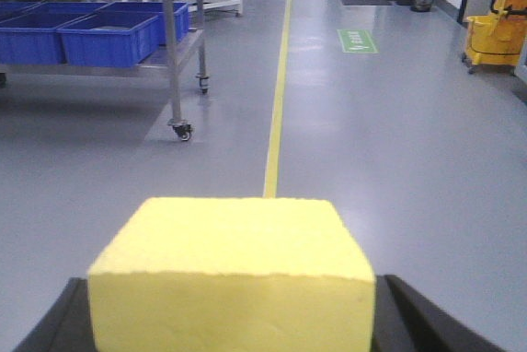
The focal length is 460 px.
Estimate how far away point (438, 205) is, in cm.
180.7
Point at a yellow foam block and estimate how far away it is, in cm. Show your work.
Location: (233, 300)
Edge pixels: (90, 308), (373, 308)
Apparent span = 373 - 90 = 283 px
True span ≈ 5.0 cm
Distance = focal length × true span / apparent span = 460 × 5.0 / 283 = 8.1 cm
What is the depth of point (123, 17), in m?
2.502
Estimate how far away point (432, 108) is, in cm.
260.8
